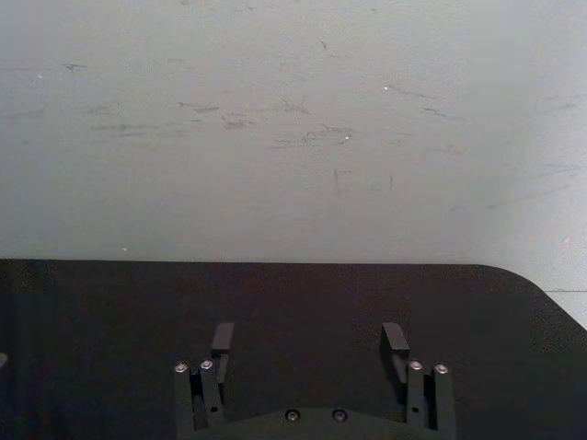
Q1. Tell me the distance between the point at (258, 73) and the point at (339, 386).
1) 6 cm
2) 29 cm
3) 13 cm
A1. 2) 29 cm

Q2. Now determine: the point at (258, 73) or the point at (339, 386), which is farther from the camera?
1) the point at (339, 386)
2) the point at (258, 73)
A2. 2) the point at (258, 73)

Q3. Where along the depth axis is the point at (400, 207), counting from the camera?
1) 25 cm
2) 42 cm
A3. 2) 42 cm

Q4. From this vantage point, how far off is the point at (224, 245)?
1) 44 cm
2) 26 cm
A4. 1) 44 cm

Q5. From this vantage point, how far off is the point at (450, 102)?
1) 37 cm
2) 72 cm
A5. 1) 37 cm

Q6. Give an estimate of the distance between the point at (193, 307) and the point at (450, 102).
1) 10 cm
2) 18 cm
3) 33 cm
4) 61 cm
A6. 3) 33 cm

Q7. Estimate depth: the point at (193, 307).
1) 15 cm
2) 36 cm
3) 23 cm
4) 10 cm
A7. 2) 36 cm

